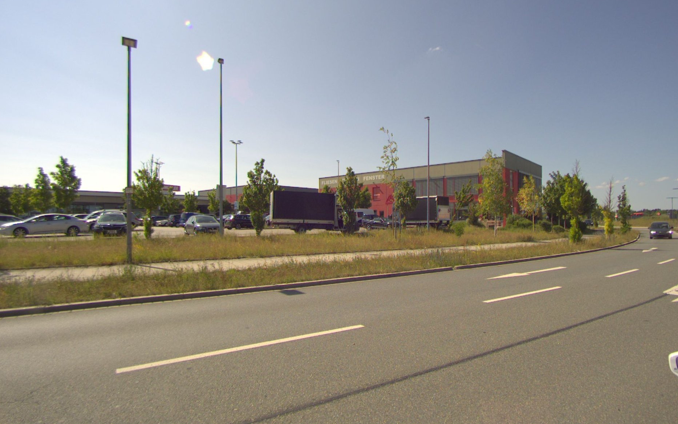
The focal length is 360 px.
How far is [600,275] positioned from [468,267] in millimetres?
3538

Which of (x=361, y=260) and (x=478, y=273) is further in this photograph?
(x=361, y=260)

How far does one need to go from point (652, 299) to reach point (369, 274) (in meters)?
6.05

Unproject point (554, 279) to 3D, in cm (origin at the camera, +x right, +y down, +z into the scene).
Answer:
(556, 167, 920)

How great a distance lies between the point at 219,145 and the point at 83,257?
11471 mm

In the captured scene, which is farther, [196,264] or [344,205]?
[344,205]

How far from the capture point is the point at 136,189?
1837 cm

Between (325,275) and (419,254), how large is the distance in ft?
15.1

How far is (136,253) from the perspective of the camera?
12.3m

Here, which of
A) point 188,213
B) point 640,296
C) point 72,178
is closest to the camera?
point 640,296

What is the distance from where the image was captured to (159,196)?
19.3 meters

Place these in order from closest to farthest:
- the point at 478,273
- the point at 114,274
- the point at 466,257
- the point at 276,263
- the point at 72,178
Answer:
the point at 114,274, the point at 478,273, the point at 276,263, the point at 466,257, the point at 72,178

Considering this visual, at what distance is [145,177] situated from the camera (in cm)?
1921

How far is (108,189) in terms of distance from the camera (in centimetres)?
7114

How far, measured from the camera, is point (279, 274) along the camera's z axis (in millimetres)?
9151

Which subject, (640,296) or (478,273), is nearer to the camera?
(640,296)

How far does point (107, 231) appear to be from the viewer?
1788 cm

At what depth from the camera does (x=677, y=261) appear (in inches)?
512

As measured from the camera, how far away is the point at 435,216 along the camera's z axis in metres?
34.9

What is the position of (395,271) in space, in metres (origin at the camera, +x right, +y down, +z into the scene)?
(1.68, 1.71, 10.60)

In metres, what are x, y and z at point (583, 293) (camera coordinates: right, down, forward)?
(5.00, 1.59, 7.28)

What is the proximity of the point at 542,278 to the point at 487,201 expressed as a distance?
22308 mm

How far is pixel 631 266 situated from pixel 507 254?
410 centimetres
